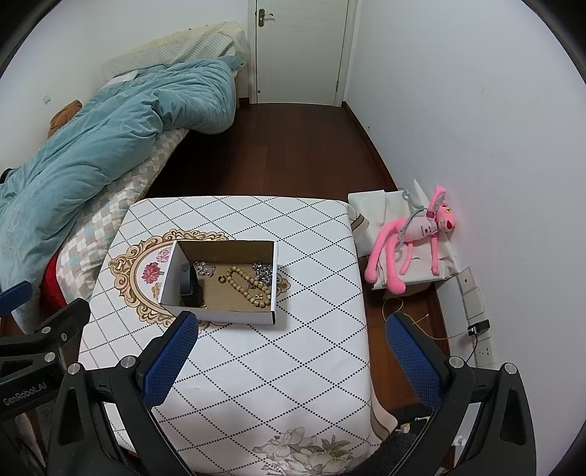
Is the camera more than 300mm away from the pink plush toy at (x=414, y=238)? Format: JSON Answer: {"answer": true}
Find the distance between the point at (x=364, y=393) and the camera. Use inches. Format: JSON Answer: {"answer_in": 11.7}
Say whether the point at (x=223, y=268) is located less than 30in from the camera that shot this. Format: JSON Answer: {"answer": true}
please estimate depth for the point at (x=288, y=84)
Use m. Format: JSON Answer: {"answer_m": 1.802}
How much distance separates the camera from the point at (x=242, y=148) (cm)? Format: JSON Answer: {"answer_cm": 145.5}
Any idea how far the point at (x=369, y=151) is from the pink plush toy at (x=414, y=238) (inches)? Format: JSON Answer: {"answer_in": 39.5}
